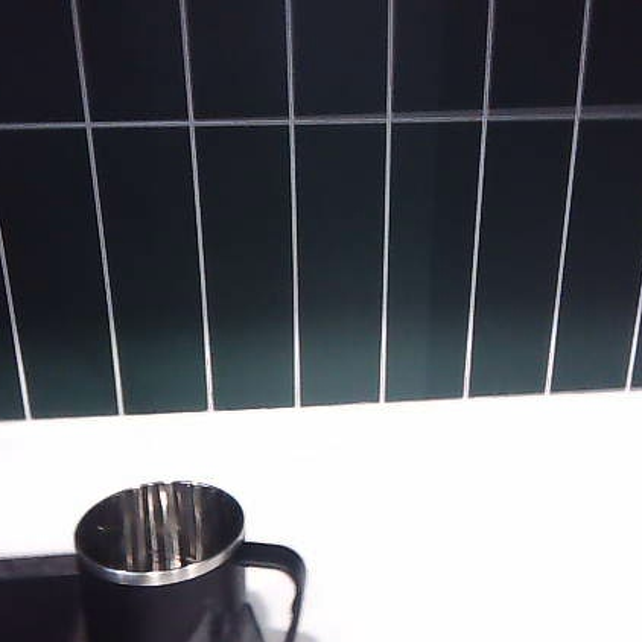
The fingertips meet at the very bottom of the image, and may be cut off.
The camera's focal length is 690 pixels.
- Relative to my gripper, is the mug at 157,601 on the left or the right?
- left
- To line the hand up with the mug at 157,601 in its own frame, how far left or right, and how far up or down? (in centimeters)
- left: 5.9cm / down: 17.5cm
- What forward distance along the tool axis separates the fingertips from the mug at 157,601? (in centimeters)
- 14.8cm
